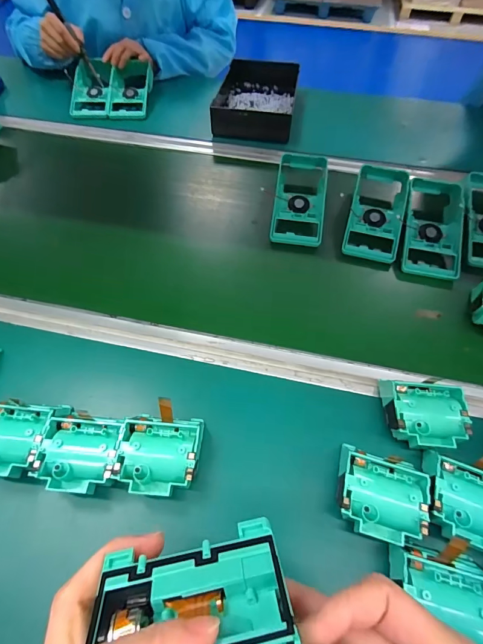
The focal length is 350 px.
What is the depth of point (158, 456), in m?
0.329
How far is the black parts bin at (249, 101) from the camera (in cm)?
76.6
